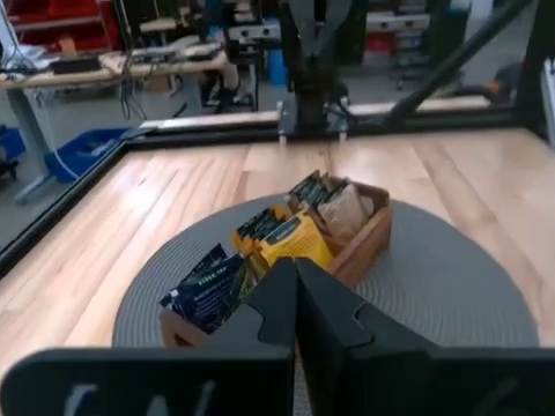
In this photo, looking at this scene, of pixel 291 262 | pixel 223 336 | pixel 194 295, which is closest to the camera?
pixel 223 336

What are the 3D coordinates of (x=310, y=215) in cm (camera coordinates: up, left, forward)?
(-0.7, -3.0, 35.3)

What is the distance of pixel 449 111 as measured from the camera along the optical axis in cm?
70.1

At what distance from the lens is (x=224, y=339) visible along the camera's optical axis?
0.200ft

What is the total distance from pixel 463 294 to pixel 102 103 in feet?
13.45

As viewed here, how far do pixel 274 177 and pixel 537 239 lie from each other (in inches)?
13.33

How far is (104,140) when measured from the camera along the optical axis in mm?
2940

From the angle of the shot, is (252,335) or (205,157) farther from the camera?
(205,157)

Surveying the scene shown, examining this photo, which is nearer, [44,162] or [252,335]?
[252,335]

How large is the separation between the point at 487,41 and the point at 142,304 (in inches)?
24.38

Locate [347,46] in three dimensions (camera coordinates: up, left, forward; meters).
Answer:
(0.135, -0.058, 0.315)

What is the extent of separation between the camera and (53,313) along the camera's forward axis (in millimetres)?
364

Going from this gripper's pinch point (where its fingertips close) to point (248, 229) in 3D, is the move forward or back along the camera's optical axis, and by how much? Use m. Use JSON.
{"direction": "forward", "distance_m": 0.216}

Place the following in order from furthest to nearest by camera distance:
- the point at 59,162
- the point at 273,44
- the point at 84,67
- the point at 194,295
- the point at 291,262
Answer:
the point at 59,162
the point at 84,67
the point at 273,44
the point at 194,295
the point at 291,262

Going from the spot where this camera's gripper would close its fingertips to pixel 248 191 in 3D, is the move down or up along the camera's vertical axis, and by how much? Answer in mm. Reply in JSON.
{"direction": "up", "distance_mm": 44}

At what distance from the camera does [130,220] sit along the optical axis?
50.5 centimetres

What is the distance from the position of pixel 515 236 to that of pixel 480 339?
6.37 inches

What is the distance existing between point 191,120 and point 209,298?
0.65 meters

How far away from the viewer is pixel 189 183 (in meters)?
0.58

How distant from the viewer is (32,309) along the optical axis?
14.61 inches

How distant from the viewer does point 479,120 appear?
66.1cm

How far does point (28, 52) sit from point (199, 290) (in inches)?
109.80

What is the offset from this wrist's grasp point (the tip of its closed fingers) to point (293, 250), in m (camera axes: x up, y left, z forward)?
(-0.017, -0.008, 0.216)

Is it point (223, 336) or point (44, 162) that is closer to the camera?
point (223, 336)

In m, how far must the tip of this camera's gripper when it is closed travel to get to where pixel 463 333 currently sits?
0.26

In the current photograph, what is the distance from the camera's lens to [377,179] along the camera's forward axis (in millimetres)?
543

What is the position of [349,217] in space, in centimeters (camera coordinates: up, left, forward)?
(-1.0, -7.0, 36.9)
